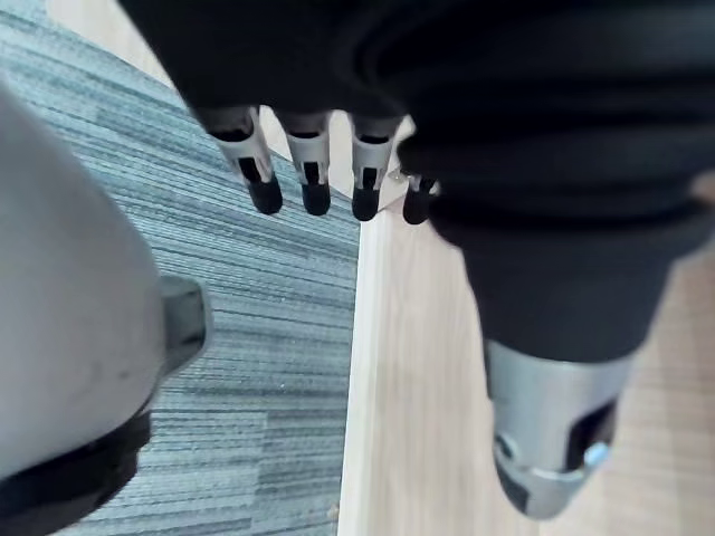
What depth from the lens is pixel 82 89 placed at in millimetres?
386

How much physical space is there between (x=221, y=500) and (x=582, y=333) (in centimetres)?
45.6

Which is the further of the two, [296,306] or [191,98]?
[296,306]

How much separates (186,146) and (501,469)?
493mm

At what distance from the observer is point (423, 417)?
0.46 metres

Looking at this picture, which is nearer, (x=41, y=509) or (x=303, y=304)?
(x=41, y=509)

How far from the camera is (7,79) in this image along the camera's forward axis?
0.35 metres

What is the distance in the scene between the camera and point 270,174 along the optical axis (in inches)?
5.66

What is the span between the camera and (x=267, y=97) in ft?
0.23

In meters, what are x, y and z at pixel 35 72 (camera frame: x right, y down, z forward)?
(-0.363, -0.224, 0.364)

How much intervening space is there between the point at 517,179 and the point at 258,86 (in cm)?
5.2

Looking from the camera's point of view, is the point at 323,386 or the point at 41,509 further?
the point at 323,386

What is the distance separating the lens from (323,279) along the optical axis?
50.4 cm

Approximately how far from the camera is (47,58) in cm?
37.2

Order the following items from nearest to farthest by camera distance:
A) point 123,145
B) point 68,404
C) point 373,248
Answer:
point 68,404 → point 123,145 → point 373,248

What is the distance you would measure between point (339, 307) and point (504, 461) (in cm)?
44.7

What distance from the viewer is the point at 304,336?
470 mm

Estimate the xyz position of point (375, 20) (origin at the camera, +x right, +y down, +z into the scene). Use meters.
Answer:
(0.001, -0.034, 0.045)

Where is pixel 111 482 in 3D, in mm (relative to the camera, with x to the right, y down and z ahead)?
(-54, 44, 71)

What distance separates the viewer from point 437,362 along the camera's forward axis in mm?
491

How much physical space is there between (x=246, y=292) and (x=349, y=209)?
216 millimetres

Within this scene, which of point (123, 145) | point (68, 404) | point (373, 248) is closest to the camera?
point (68, 404)
